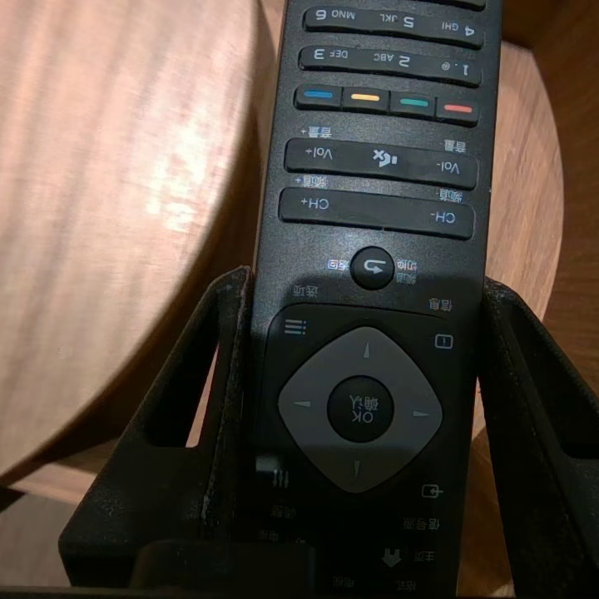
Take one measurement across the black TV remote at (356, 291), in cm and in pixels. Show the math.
Physical span ≈ 3.9 cm
Edges: (255, 283), (479, 301)
Span in the image = √((479 − 255)² + (301 − 283)²) = 225 px
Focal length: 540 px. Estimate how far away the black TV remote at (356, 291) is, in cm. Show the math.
Depth = focal length × physical span ÷ span in the image = 540 × 3.9 ÷ 225 = 9.4 cm
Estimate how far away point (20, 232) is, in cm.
18.5
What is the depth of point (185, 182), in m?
0.19
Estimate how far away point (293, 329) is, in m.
0.09
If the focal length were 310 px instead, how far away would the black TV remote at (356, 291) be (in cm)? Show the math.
Depth = focal length × physical span ÷ span in the image = 310 × 3.9 ÷ 225 = 5.4 cm
